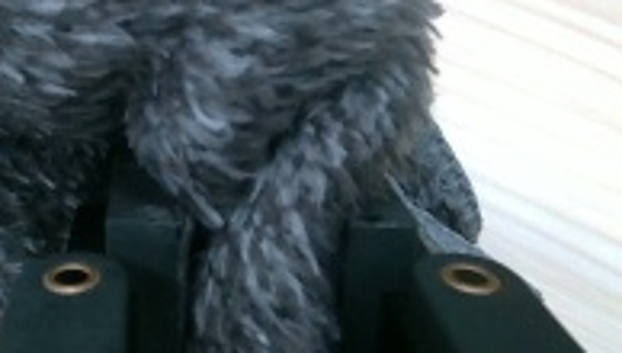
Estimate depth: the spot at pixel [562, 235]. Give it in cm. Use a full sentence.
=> The depth of the spot at pixel [562, 235] is 22.0 cm.
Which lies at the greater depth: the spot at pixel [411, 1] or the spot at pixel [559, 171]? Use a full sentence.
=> As for the spot at pixel [411, 1] and the spot at pixel [559, 171], the farther away is the spot at pixel [559, 171].
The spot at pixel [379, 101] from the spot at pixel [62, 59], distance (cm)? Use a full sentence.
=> The estimated distance from the spot at pixel [62, 59] to the spot at pixel [379, 101] is 3.6 cm.
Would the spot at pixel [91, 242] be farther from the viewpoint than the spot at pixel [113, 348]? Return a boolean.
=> true
